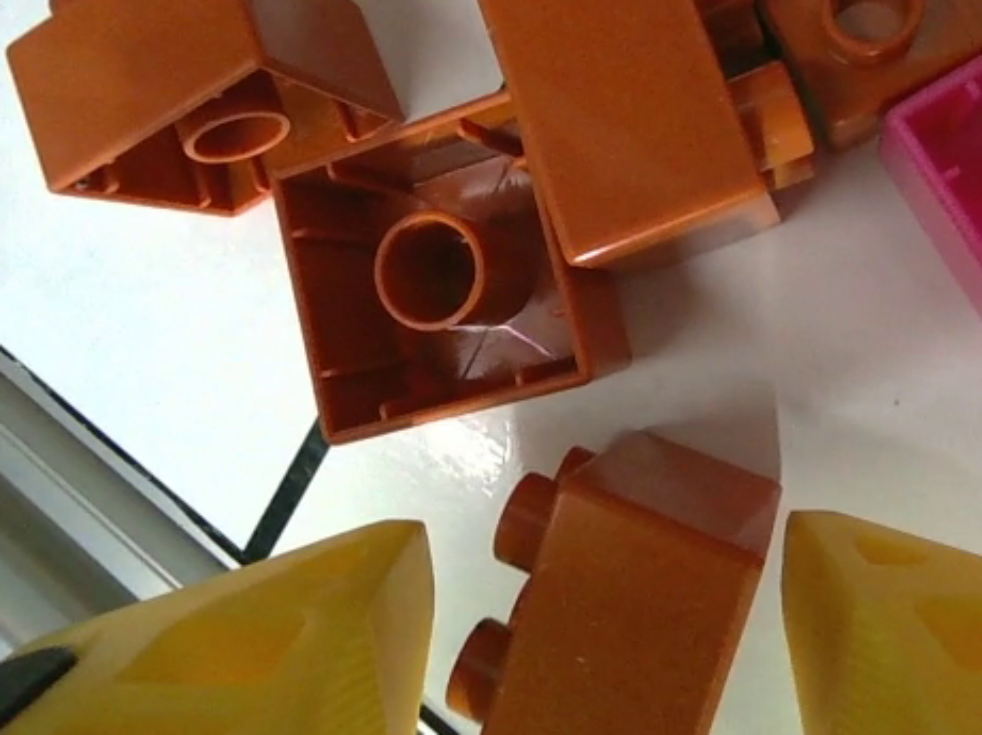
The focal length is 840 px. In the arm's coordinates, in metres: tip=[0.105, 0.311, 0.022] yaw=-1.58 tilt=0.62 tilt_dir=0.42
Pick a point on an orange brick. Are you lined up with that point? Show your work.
Orange brick: at (629, 595)
Where the gripper would land if it went straight down: (603, 562)
Error right in the image ≈ 0.007 m
Error up in the image ≈ 0.001 m
Image right, in the arm's axes = (cos(yaw), sin(yaw)) = (cos(-1.58), sin(-1.58)) = (-0.009, -1.000)
Image up, in the arm's axes = (-sin(yaw), cos(yaw)) = (1.000, -0.009)
Move = error right × image right + error up × image up = 0.007 × (-0.009, -1.000) + 0.001 × (1.000, -0.009) = (0.001, -0.007) m
New position = tip + move = (0.105, 0.311) + (0.001, -0.007) = (0.106, 0.304) m
Length of the move = √(0.001² + (-0.007)²) = 0.007 m
Lined up (within 0.02 m)? 0.007 < 0.02, so yes
